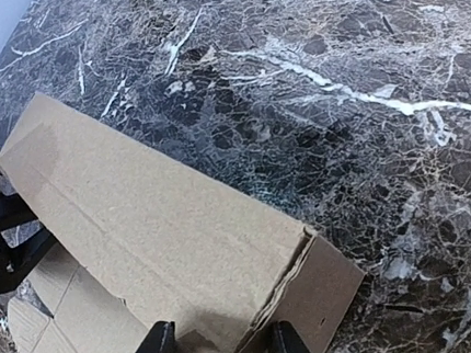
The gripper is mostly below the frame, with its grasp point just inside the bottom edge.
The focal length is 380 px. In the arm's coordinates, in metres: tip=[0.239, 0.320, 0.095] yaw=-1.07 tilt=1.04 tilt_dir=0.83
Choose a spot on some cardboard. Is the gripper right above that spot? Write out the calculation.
Cardboard: at (196, 255)
Where the gripper would land: (223, 338)
Gap right in the image ≈ -0.005 m
Gap up in the image ≈ 0.023 m
Image right, in the arm's axes = (cos(yaw), sin(yaw)) = (cos(-1.07), sin(-1.07)) = (0.480, -0.877)
Image up, in the arm's axes = (-sin(yaw), cos(yaw)) = (0.877, 0.480)
Move = gap right × image right + gap up × image up = -0.005 × (0.480, -0.877) + 0.023 × (0.877, 0.480) = (0.018, 0.015) m
New position = tip + move = (0.239, 0.320) + (0.018, 0.015) = (0.257, 0.335) m
Length of the move = √(0.018² + 0.015²) = 0.023 m
Lined up (within 0.02 m)? 0.023 ≥ 0.02, so no
